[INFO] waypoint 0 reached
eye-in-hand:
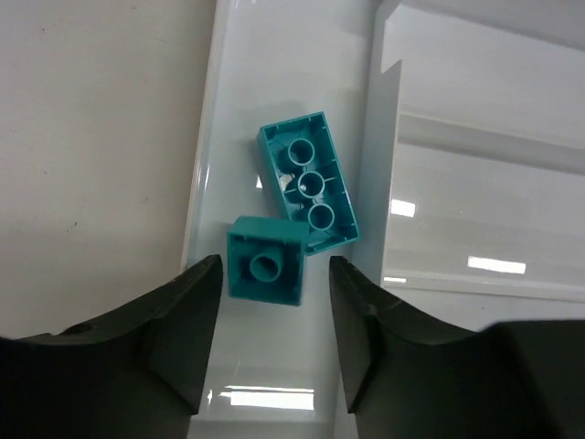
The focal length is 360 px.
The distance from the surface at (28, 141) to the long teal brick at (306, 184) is 132 millimetres.
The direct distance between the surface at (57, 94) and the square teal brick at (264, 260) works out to 128 millimetres.
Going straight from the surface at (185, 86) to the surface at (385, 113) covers 101 millimetres.
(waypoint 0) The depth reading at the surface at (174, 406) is 93 millimetres.
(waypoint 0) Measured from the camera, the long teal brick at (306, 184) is 174 millimetres away.
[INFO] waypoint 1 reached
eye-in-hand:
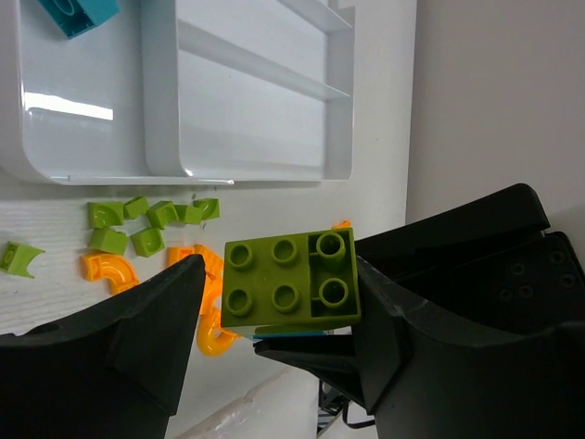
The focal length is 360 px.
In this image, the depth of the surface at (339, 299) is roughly 120 millimetres.
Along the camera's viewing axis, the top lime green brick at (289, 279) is 122 millimetres out.
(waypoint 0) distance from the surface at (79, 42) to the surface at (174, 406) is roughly 172 millimetres
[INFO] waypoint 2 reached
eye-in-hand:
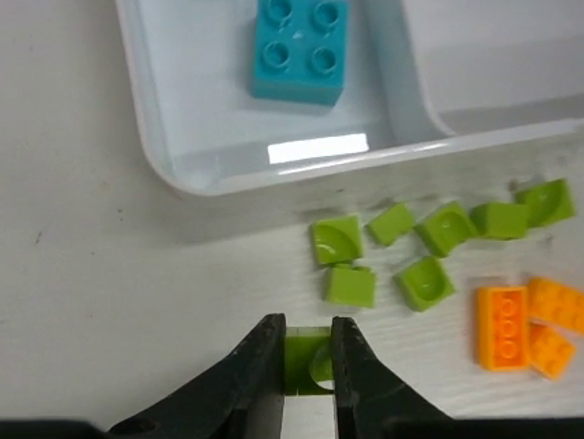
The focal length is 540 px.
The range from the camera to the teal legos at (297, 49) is 188 millimetres.
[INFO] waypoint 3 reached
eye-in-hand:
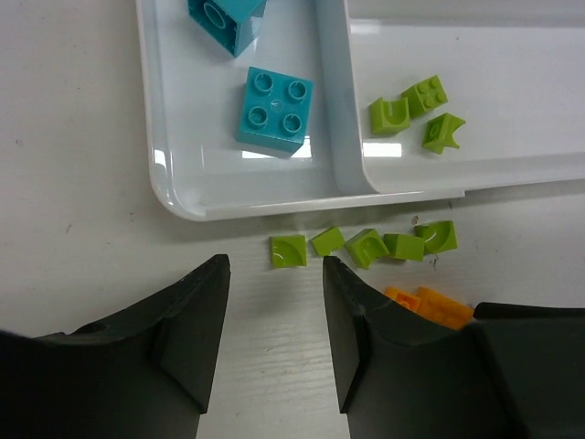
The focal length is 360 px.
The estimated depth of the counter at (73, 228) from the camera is 168 millimetres.
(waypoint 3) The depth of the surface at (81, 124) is 169 millimetres.
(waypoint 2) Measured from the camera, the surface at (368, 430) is 68 millimetres away.
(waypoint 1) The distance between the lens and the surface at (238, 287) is 123 millimetres.
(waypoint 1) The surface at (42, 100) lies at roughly 198 millimetres from the camera.
